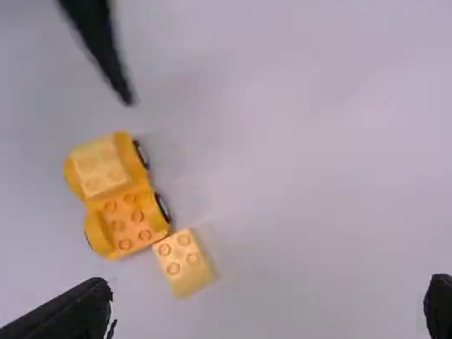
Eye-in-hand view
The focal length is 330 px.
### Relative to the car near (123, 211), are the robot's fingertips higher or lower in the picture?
Lower.

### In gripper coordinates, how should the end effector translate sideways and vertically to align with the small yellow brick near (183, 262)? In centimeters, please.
Left by 6.6 centimeters and down by 10.1 centimeters.

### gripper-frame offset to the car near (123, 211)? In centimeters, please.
Left by 11.4 centimeters, down by 6.7 centimeters and forward by 14.9 centimeters.

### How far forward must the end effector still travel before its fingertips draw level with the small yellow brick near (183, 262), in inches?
5.1 inches.

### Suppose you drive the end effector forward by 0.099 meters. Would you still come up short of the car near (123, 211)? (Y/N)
Y.

